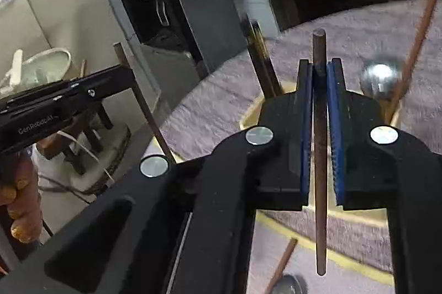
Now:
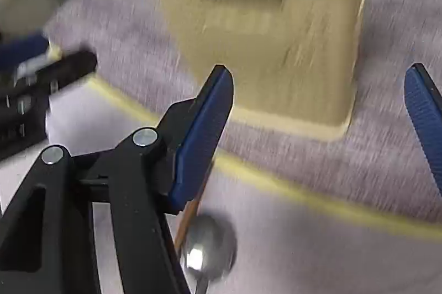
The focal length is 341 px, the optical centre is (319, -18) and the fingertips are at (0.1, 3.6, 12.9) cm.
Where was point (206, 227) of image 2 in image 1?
[288, 283]
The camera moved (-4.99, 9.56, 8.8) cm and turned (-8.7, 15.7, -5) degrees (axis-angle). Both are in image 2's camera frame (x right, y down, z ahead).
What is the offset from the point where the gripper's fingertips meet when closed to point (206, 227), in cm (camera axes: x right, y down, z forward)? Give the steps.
In image 1: (288, 283)
Lens distortion: too large to triangulate
Depth by eye ≈ 16.9 cm
Right of the camera ≈ -7.3 cm
Down from the camera ≈ 15.9 cm
From the fingertips = (right, down, depth) − fingertips = (-7.3, 15.9, 16.9) − (0.1, 3.6, 12.9) = (-7.4, 12.3, 4.0) cm
Would closing now pinch that exact spot? no
